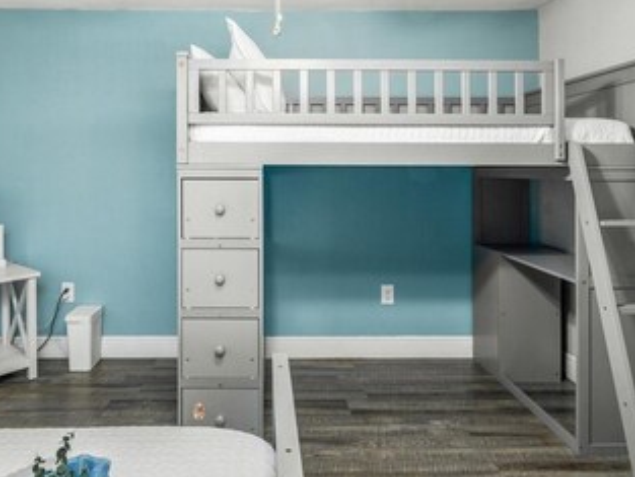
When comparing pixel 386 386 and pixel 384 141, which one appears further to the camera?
pixel 386 386

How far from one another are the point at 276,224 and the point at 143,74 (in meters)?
1.32

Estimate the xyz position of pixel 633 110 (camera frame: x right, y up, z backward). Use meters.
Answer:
(1.47, 0.62, -2.60)

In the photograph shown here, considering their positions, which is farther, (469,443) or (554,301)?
(554,301)

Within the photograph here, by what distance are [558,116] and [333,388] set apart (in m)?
1.85

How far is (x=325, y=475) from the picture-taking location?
2331mm

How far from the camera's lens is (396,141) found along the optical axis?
2.40 m

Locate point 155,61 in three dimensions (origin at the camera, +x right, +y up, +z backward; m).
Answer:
(-1.07, 1.16, -3.28)

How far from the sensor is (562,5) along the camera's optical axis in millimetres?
3225

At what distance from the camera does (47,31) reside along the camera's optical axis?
10.4ft

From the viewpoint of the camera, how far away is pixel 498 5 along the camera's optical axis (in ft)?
11.0

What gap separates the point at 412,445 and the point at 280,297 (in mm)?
1285

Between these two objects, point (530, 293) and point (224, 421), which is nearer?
point (224, 421)

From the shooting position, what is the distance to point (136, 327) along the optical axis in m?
3.50

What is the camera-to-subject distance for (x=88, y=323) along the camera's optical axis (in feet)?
10.6

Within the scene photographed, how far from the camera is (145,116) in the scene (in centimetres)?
333

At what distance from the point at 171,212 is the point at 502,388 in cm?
223

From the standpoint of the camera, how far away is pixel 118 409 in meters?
2.83

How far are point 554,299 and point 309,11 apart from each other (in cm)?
231

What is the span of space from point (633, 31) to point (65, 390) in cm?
352

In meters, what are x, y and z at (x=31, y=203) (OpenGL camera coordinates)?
(-1.88, 0.23, -3.33)
